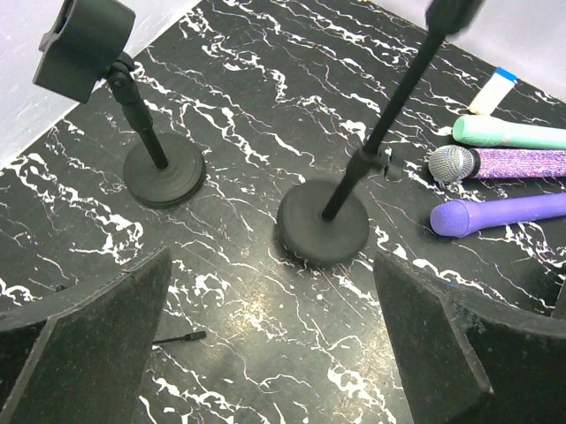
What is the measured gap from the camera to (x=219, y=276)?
43.2 cm

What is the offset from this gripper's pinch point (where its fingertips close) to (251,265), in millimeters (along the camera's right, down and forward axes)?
(-30, 46, 290)

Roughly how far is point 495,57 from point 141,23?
59.1 cm

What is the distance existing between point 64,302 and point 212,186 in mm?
396

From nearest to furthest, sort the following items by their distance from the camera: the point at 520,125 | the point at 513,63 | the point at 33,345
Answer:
the point at 33,345
the point at 520,125
the point at 513,63

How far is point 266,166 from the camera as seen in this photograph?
0.492 m

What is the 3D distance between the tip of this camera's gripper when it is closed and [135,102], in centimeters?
26.5

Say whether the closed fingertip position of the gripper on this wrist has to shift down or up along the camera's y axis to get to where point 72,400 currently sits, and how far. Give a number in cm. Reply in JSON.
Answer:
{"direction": "down", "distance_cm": 2.5}

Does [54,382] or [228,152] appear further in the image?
[228,152]

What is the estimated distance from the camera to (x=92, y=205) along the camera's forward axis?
0.456m

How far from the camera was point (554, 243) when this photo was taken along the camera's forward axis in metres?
0.475

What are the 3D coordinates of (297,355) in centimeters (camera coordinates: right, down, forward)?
(2.5, 16.5, 40.4)

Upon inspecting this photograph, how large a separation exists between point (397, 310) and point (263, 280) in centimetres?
32.0

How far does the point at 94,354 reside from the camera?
3.43 inches

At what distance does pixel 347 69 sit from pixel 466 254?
1.118 feet

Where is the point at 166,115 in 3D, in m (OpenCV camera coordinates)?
(-0.164, -0.149, 0.514)

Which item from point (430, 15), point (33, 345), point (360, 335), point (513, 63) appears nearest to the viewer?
point (33, 345)

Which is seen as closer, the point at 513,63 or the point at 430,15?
the point at 430,15

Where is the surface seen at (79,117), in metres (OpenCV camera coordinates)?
(-0.290, -0.144, 0.505)

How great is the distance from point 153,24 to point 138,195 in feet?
0.990

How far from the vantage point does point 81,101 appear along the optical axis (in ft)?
0.989

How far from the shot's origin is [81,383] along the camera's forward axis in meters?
0.082

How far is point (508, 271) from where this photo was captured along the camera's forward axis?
17.96 inches

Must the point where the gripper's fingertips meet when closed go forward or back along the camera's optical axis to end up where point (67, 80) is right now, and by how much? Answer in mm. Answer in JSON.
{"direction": "forward", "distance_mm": 133}

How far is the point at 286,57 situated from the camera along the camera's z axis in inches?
22.37

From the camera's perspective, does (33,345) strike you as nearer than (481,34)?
Yes

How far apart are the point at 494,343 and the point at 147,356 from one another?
0.109 meters
